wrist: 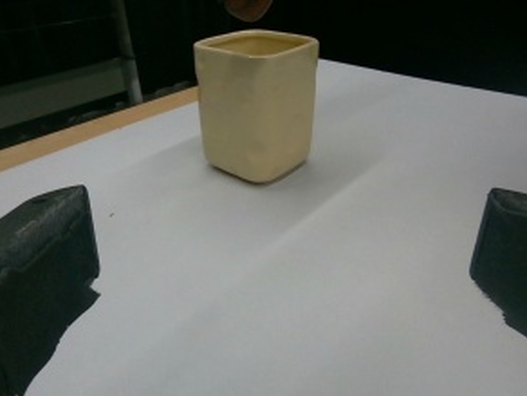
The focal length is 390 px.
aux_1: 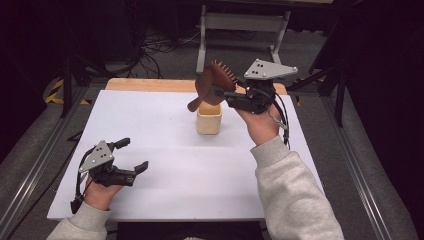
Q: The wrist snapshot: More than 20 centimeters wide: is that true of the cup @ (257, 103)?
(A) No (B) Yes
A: (A) No
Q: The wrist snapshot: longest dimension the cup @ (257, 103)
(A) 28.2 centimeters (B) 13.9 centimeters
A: (B) 13.9 centimeters
